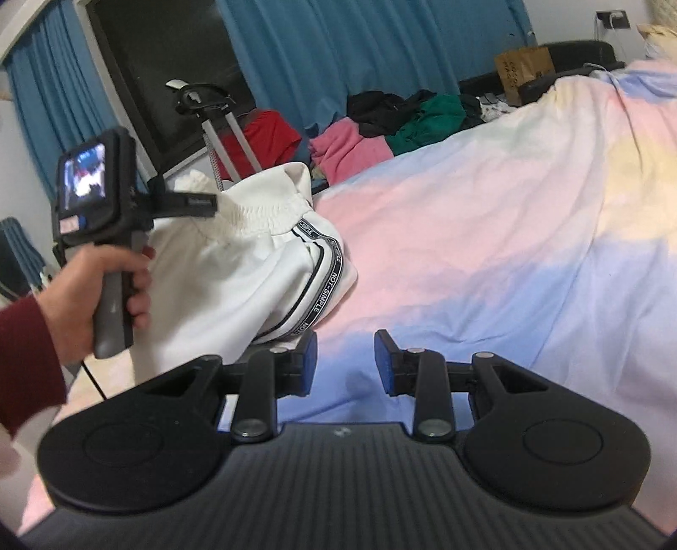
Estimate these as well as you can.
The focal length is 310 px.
Need depth of the bedsheet at [487, 232] from the camera. Measure in inches. -> Approx. 12.3 inches
From the camera, how far is the spot at pixel [471, 254]? Measure in inches. -> Approx. 11.6 inches
How far back from the lens is the spot at pixel [319, 125]? Measure in inches. -> Approx. 60.9 inches
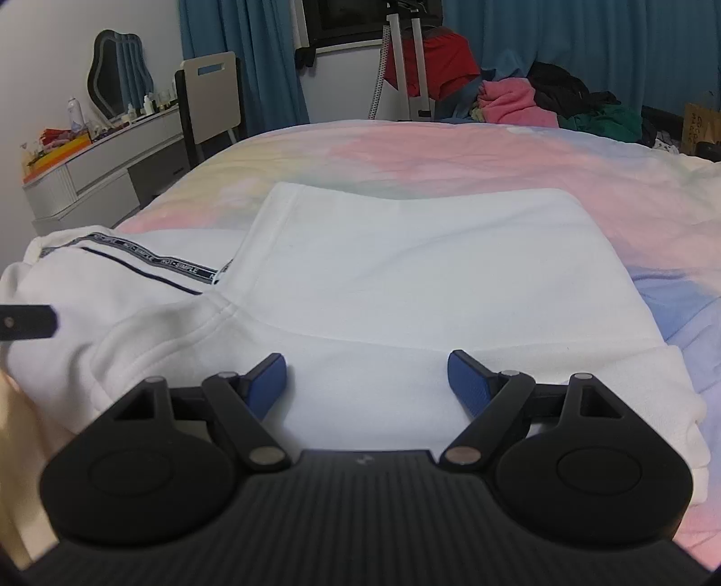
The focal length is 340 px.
Need depth of the pastel bedspread at [495, 153] from the camera. Measure in inches. -> Approx. 17.6 inches
From the camera, how far is the blue curtains at [586, 40]? Measure in inches. -> Approx. 41.5 inches
How far back from the lens is the bed at [450, 149]? Measure in inches. -> Approx. 19.1 inches
